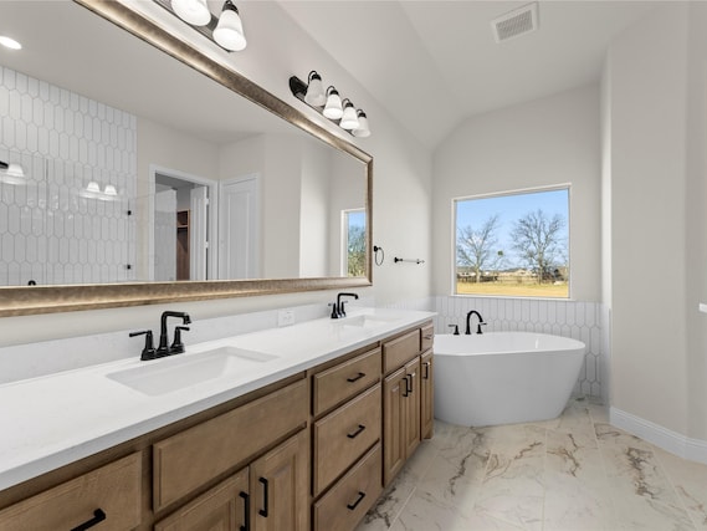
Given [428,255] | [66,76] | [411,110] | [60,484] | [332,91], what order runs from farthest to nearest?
[428,255], [411,110], [332,91], [66,76], [60,484]

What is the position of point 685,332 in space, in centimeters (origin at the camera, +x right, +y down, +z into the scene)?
(213, 43, 230)

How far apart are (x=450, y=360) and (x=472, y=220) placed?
2.00 meters

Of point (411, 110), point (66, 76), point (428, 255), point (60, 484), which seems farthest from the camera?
point (428, 255)

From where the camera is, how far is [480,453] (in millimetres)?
2327

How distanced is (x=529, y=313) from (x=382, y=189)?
208 centimetres

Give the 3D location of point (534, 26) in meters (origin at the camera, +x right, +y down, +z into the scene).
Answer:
(1.33, -1.75, 2.61)

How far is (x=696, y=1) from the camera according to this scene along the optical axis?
225 cm

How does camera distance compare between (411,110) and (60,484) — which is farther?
(411,110)

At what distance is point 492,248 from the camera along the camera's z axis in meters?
4.00

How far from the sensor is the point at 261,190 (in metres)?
1.80

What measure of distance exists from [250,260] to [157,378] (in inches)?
28.4

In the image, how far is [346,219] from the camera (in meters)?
2.50

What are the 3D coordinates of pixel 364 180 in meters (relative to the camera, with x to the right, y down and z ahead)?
(0.08, -0.64, 2.70)

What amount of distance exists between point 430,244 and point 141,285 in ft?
11.0

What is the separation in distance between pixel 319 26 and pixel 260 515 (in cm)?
241

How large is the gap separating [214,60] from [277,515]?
1.75 m

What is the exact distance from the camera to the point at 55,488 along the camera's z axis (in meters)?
0.60

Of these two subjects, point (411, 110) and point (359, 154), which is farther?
point (411, 110)

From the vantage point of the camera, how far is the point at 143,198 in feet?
4.26

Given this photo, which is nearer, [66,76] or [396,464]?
[66,76]

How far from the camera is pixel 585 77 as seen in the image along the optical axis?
3.29 metres

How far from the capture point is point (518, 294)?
384cm
